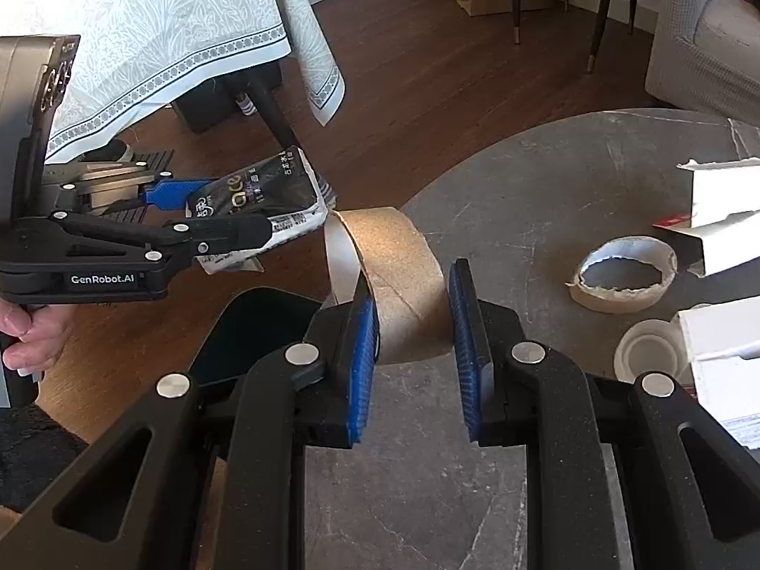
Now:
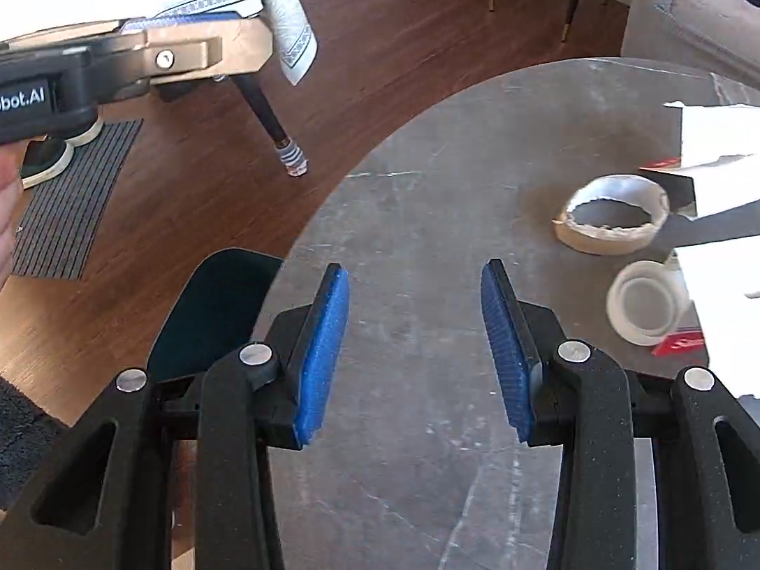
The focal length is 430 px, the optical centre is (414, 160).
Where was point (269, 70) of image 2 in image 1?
[299, 110]
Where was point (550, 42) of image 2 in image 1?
[576, 74]
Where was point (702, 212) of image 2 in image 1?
[710, 269]
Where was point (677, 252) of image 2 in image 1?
[681, 315]
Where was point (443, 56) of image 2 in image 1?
[471, 91]
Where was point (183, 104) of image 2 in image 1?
[213, 137]
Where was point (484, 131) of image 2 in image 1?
[504, 191]
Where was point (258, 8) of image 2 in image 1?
[287, 51]
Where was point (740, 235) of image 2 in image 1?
[744, 294]
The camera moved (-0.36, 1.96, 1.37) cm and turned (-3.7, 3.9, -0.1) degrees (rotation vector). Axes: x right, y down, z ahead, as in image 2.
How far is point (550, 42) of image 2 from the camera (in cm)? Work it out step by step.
Match in image 1: (576, 74)
Lens distortion: too large to triangulate
Depth ≈ 128.0 cm
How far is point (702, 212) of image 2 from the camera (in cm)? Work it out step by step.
Match in image 1: (710, 269)
Lens distortion: too large to triangulate
Depth ≈ 18.0 cm
